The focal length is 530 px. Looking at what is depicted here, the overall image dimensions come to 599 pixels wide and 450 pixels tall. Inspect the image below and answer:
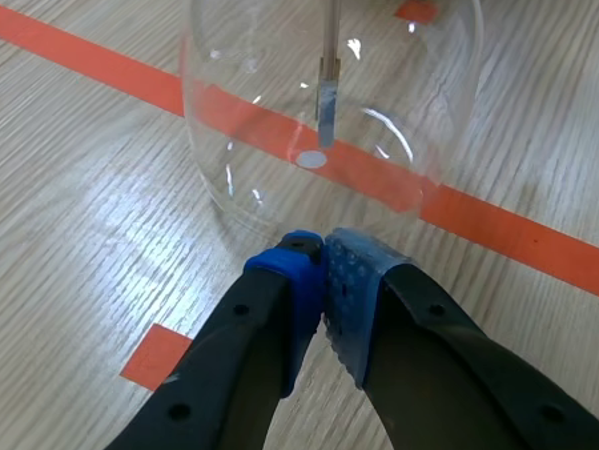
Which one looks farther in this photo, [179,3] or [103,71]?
[179,3]

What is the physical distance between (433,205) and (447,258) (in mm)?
23

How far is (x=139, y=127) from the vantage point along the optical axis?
0.216 m

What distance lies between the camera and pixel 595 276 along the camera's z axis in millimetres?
182

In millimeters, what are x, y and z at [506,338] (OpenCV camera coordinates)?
(67, 37, 169)

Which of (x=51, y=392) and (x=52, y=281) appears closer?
(x=51, y=392)

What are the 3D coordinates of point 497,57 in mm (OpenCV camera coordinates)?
(92, -78, 246)

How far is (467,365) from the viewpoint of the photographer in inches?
3.53

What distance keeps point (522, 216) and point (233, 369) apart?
145mm

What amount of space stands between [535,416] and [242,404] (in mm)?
46

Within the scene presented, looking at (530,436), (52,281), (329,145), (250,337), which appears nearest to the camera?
(530,436)

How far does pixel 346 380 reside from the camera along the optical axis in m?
0.160

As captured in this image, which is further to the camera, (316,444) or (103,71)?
(103,71)

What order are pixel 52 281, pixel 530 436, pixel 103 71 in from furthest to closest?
pixel 103 71
pixel 52 281
pixel 530 436

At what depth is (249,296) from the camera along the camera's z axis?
4.46 inches

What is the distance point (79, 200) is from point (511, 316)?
0.524ft

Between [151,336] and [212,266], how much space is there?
3.1 cm

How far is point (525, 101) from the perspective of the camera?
23.0 centimetres

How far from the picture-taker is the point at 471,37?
0.254m

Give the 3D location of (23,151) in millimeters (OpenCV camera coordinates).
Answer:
(-112, -30, 207)

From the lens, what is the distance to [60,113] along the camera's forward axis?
0.219 meters

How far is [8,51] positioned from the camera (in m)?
0.240

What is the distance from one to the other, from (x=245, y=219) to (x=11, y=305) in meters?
0.085
